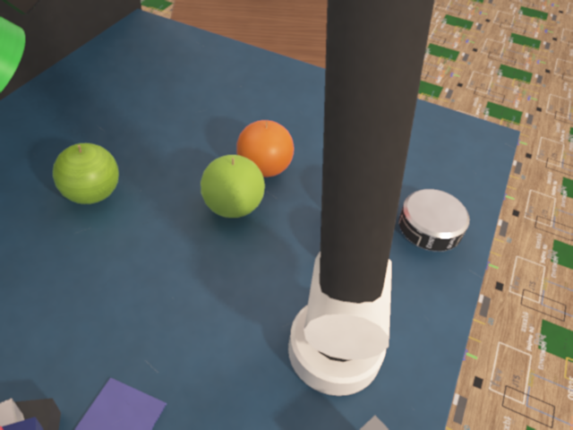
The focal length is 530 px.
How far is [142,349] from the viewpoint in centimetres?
56.1

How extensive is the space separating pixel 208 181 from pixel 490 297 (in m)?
1.018

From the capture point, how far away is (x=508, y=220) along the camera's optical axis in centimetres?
160.6

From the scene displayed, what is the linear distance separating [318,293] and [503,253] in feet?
3.915

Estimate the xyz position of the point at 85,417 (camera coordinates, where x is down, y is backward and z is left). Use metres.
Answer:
(0.192, -0.506, 0.190)

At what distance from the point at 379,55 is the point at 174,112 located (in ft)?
1.959

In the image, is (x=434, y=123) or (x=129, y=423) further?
(x=434, y=123)

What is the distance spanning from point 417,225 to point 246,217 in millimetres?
218

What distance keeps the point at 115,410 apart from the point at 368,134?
1.214ft

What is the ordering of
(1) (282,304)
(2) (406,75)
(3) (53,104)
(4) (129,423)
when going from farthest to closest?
(3) (53,104) > (1) (282,304) > (4) (129,423) > (2) (406,75)

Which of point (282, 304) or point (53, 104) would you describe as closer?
point (282, 304)

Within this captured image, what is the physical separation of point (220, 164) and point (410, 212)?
24.7 cm

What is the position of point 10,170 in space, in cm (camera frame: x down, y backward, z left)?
(-6.0, -72.1, 37.3)

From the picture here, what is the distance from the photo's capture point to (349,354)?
49.3cm

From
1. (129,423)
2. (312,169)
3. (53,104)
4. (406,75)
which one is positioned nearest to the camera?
(406,75)

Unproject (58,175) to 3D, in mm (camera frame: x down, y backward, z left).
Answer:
(-48, -647, 276)

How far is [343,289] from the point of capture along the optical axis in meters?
0.445

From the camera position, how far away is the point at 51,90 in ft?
2.784

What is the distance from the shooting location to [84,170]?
25.28 inches

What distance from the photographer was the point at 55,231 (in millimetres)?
657

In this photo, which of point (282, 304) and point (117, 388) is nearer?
point (117, 388)

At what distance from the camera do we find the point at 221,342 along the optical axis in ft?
1.882

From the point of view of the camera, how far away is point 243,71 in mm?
929
